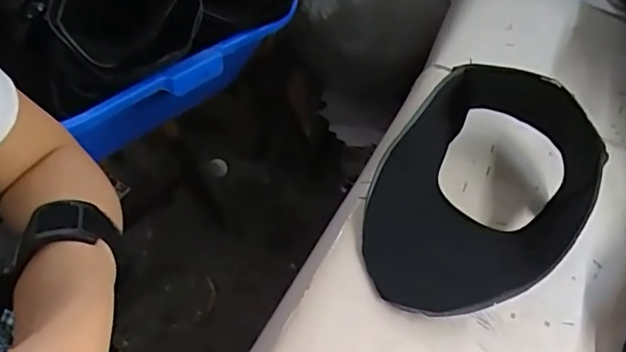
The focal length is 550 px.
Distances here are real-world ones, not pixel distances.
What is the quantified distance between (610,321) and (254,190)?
3.352 feet

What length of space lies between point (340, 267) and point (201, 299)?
77.2 cm

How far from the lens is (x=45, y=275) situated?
0.247 m

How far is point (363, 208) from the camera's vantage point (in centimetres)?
43.4

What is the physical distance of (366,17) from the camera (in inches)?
44.18

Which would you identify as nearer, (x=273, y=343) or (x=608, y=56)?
(x=273, y=343)

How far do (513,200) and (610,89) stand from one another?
224 millimetres

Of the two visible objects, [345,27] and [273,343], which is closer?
[273,343]

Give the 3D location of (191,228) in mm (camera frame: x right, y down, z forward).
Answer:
(-253, 108, 1145)

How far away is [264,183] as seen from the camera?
4.457 feet

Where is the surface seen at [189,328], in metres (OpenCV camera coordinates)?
(-0.240, 0.295, 1.070)

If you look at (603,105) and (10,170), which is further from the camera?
(603,105)

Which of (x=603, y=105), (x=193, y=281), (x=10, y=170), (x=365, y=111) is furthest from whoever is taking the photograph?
(x=365, y=111)

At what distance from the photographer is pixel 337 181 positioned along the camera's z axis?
1.328m

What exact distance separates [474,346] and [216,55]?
17.83 inches

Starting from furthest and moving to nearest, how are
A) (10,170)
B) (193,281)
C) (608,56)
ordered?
(193,281), (608,56), (10,170)

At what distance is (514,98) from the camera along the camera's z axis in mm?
469

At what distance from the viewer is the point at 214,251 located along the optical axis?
1.150 m

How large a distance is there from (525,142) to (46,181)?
0.403 metres

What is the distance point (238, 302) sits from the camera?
110.1 centimetres

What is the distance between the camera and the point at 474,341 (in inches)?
14.68

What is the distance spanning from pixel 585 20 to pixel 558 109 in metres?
0.349

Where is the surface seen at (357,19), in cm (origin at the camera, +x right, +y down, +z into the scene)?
(9.1, -31.9, 112.8)
